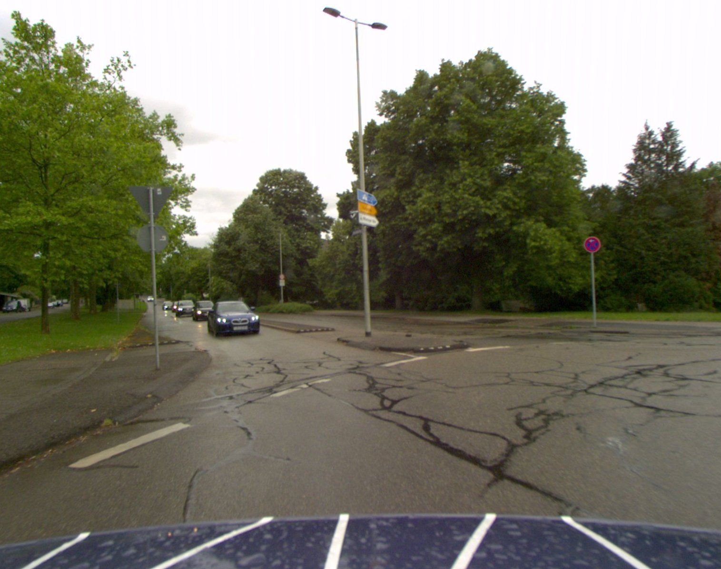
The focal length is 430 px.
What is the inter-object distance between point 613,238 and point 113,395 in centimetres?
3269

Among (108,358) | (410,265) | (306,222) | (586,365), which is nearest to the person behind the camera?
(586,365)

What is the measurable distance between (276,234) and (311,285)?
9.75m

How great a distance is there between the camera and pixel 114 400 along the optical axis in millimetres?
6705

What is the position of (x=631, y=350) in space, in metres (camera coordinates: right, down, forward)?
(6.86, 1.69, 11.25)

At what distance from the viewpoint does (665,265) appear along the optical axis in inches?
1140

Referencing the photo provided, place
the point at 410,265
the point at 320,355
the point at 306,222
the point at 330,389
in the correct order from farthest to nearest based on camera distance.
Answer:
1. the point at 306,222
2. the point at 410,265
3. the point at 320,355
4. the point at 330,389

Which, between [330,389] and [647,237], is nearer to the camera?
[330,389]

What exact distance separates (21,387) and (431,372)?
25.7 feet

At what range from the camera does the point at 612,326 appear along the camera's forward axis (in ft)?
58.0

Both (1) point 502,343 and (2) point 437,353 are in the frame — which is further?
(1) point 502,343

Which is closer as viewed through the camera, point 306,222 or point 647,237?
point 647,237

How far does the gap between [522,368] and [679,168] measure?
94.6 ft

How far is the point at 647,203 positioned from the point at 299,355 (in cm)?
2946

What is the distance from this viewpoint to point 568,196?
23.1 metres

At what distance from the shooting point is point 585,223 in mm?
27399

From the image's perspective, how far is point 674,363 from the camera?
917 centimetres

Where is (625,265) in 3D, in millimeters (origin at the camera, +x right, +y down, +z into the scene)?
(18413, -1263, 31096)

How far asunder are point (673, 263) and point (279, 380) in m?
29.8

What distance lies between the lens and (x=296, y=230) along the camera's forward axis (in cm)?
5627

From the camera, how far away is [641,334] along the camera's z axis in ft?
47.6

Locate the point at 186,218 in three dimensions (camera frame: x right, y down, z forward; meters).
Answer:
(-12.95, -4.83, 31.77)

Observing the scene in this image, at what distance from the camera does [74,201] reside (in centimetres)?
1817
